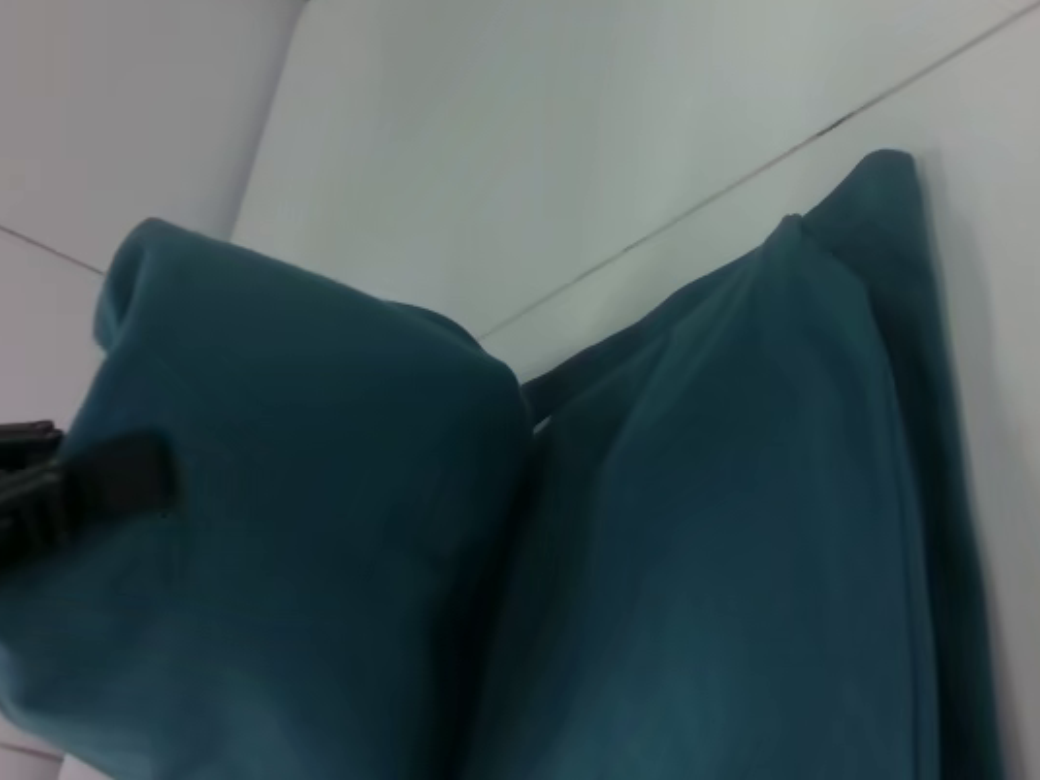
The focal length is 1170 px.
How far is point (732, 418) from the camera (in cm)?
37.8
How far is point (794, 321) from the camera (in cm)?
37.8
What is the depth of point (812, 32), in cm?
47.5
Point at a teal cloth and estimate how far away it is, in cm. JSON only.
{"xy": [709, 577], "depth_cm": 36.3}
